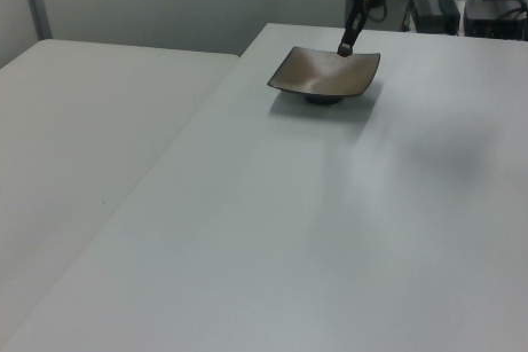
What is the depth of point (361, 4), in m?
1.340
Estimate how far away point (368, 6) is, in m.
1.340
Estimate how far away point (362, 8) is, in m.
1.345
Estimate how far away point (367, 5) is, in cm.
133.8
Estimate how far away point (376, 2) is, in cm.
133.5
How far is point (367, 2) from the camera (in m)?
1.335
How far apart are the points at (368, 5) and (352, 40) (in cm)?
8.1
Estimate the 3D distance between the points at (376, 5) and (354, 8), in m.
0.050
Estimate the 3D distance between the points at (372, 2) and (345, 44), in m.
0.112
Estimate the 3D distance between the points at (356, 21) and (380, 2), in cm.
5.5
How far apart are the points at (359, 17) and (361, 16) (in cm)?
0.5
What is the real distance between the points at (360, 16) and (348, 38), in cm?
5.3
